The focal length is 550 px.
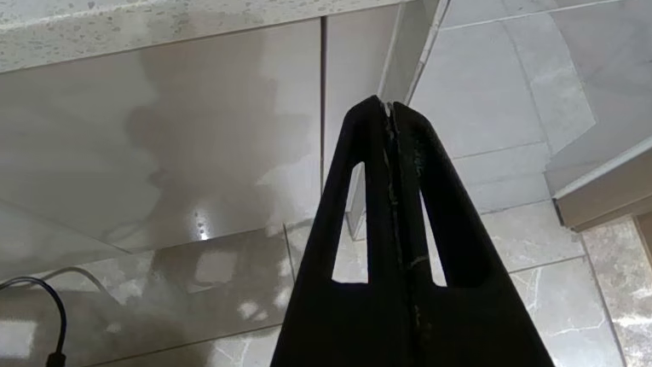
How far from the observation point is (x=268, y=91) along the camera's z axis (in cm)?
42.7

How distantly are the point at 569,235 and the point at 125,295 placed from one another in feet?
2.663

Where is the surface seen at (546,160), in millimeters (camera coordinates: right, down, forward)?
(296, -32, 726)

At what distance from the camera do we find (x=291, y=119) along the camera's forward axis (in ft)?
1.621

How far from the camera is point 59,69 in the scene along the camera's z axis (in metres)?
0.336

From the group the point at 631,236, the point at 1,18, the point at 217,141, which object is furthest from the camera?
the point at 631,236

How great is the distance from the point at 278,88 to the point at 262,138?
11.1 centimetres

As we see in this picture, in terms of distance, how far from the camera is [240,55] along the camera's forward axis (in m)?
0.363

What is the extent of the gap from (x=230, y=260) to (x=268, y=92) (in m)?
0.631

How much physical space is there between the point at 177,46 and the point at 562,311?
88.5cm

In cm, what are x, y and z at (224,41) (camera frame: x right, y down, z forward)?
(-6.4, -9.0, 34.1)

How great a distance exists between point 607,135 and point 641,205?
20.3 centimetres

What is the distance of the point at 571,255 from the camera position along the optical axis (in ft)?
3.245

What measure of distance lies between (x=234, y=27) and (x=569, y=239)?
86.8 cm

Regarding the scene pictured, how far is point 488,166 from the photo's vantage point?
0.698m

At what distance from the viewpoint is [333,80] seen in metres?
0.434

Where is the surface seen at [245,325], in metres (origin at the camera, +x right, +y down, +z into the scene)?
(-0.144, 0.252, 1.004)

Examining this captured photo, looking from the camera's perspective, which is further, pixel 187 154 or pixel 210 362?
pixel 210 362

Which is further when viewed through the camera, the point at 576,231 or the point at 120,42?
the point at 576,231

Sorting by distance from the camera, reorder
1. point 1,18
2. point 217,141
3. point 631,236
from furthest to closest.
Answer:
point 631,236
point 217,141
point 1,18

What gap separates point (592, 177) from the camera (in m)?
0.857

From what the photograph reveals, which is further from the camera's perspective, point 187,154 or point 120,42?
point 187,154

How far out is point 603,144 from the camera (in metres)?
0.701
